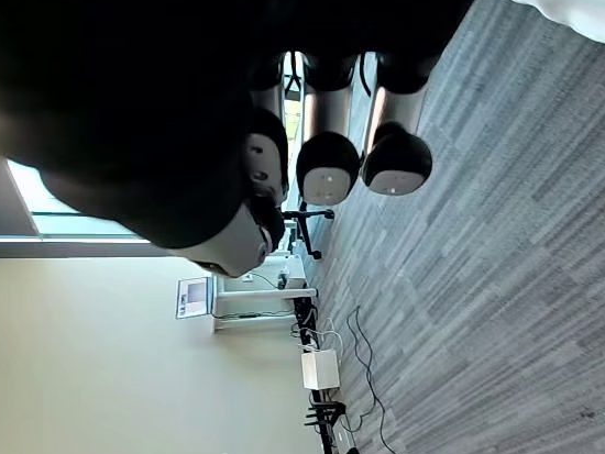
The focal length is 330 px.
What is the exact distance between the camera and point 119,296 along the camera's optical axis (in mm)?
2325

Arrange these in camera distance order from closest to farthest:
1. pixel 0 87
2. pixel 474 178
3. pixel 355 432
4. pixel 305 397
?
pixel 0 87 → pixel 474 178 → pixel 355 432 → pixel 305 397

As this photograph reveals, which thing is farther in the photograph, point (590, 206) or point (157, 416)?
point (157, 416)

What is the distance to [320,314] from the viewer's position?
85.71 inches

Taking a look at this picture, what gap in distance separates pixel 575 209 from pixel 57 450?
8.428 feet

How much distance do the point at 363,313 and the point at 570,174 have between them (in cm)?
106.5

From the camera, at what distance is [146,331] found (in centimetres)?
222.6

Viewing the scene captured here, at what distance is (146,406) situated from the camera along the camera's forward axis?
197.7 cm

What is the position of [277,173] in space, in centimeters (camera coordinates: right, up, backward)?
(-0.8, 1.7, -10.8)

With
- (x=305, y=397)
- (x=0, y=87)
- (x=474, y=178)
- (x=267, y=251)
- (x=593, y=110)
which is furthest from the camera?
(x=305, y=397)

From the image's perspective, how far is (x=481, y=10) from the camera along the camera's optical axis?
91.0cm

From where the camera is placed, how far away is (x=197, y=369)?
84.89 inches

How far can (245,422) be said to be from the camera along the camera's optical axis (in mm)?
2042

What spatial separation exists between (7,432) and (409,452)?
7.089 ft

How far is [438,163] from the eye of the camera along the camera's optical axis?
106.8 centimetres

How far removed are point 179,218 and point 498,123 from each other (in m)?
1.003

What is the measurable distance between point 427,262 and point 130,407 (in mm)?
1953

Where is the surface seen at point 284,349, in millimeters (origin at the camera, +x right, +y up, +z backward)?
(-131, -885, -2355)

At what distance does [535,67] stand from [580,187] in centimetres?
29.8

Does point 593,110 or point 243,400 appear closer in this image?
point 593,110

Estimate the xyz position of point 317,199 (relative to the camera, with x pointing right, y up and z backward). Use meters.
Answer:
(0.005, 0.010, -0.120)

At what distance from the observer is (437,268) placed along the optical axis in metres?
1.098

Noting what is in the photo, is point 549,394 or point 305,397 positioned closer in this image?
point 549,394
